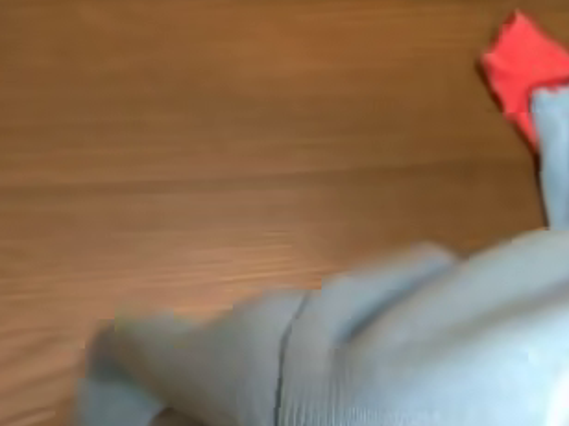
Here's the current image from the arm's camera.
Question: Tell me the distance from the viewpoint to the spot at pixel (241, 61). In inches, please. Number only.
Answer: 17.2

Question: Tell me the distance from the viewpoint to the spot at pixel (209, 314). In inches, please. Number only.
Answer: 14.2

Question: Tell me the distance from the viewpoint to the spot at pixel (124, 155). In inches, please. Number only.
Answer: 15.2

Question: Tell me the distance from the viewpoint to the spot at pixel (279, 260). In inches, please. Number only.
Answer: 15.2

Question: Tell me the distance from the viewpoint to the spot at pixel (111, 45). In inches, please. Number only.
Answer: 16.3

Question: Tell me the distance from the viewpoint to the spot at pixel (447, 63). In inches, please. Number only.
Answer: 19.2

